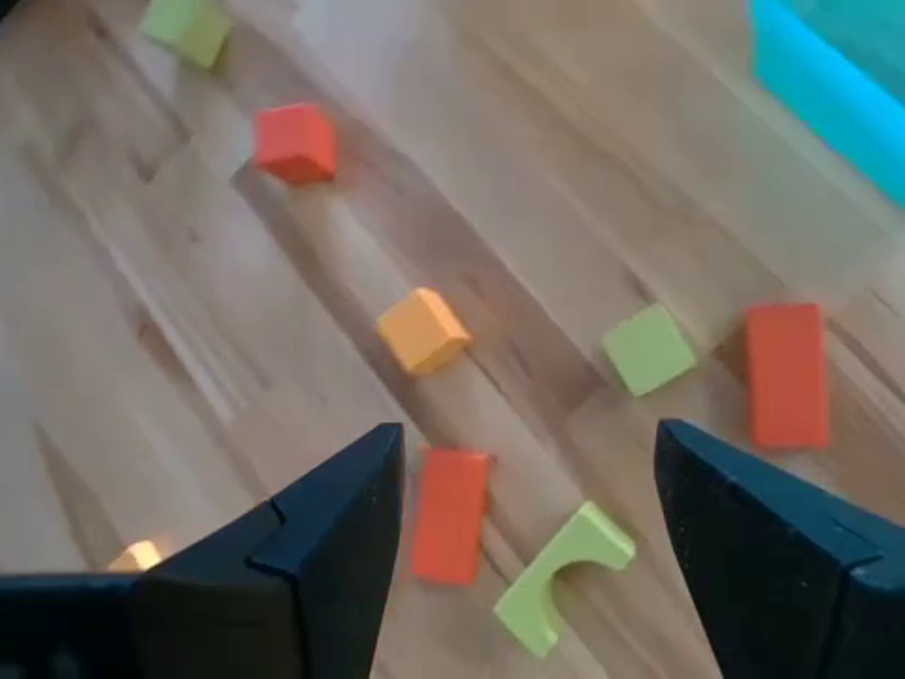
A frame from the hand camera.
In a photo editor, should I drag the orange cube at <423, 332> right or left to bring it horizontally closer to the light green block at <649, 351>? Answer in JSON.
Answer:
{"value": "right"}
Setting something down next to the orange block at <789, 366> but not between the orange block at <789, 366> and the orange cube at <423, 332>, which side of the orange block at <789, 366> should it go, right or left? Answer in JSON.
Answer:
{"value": "right"}
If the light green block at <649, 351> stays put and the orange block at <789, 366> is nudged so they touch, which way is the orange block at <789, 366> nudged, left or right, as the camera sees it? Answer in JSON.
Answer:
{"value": "left"}
